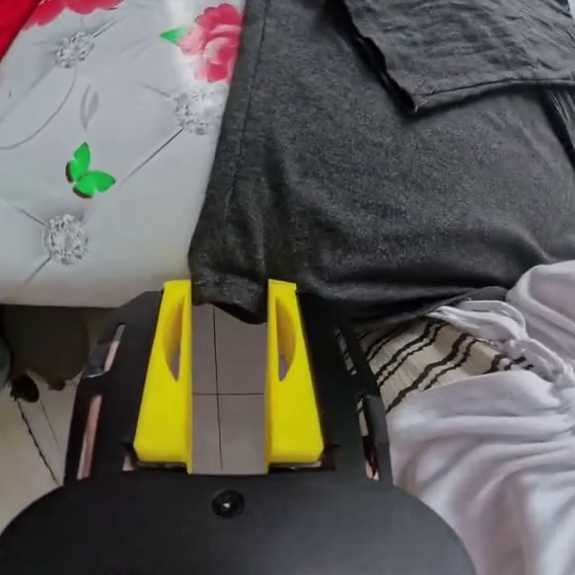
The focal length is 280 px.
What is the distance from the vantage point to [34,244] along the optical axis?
0.470 ft

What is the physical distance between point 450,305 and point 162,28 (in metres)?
0.290

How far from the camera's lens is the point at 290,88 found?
0.151m

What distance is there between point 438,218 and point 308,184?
0.096 meters

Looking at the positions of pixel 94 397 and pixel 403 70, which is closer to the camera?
pixel 94 397

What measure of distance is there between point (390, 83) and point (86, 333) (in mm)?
804

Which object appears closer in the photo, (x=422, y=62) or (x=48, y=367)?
(x=422, y=62)

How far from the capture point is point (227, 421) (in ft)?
3.822

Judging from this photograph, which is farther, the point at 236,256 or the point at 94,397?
the point at 236,256

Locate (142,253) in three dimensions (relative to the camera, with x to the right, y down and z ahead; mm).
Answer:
(-89, -21, 160)

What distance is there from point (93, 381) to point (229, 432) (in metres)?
1.289

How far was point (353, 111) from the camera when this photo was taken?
16.2 centimetres

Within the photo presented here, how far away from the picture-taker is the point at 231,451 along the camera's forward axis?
3.907 feet

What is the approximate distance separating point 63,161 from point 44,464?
1.786 metres

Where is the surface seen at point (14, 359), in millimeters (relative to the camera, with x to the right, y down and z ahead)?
(-801, 228, 576)

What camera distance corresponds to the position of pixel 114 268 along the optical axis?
160mm

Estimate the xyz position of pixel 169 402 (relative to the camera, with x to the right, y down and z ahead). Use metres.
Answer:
(-0.030, 0.031, 0.068)

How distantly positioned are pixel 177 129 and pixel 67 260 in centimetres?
11.4

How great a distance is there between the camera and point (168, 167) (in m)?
0.151

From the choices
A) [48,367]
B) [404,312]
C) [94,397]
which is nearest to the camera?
[94,397]

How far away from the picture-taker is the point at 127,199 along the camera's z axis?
0.493ft

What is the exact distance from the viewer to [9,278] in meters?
0.147

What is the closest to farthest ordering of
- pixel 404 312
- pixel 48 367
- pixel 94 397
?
1. pixel 94 397
2. pixel 404 312
3. pixel 48 367
